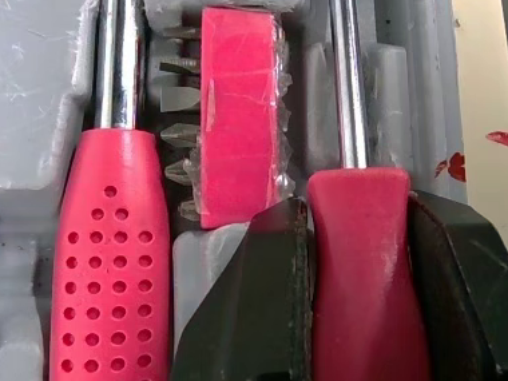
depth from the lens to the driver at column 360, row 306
Approx. 81 mm.
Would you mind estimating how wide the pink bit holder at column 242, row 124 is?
Approx. 15 mm.
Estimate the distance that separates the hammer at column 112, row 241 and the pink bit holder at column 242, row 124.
Approx. 34 mm.
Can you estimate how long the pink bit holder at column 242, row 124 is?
Approx. 45 mm.
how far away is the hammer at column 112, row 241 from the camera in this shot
Approx. 98 mm.
